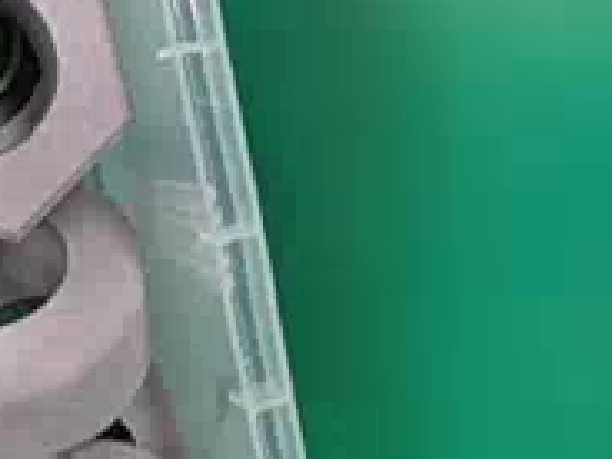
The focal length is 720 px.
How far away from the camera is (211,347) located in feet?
0.684

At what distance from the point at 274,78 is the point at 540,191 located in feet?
0.545

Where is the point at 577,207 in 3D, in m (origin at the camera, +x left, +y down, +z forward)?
(-0.149, -0.011, 0.424)

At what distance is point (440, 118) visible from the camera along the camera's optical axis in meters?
0.381

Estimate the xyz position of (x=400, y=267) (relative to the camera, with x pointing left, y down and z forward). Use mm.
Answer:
(-47, 20, 382)

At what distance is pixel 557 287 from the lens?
426mm

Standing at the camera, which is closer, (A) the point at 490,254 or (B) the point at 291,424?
(B) the point at 291,424

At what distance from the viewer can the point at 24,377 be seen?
0.657 ft

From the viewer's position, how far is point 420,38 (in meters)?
0.371

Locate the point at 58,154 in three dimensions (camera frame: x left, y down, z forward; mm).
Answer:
(70, -21, 196)

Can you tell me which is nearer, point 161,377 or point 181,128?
point 181,128

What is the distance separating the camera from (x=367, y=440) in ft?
1.267

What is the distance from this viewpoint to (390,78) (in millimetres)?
367

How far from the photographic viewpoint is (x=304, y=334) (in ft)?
1.189

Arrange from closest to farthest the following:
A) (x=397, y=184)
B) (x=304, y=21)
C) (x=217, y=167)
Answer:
(x=217, y=167) < (x=304, y=21) < (x=397, y=184)

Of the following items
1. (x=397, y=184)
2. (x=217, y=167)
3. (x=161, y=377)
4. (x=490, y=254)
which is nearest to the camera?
(x=217, y=167)

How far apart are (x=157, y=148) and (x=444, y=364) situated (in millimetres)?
248

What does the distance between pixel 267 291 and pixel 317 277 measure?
0.173 m

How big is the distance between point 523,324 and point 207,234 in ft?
0.920

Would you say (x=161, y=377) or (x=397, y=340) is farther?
(x=397, y=340)

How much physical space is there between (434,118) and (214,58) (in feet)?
0.720

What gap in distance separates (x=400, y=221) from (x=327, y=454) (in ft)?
0.419

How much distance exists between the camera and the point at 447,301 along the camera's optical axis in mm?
396
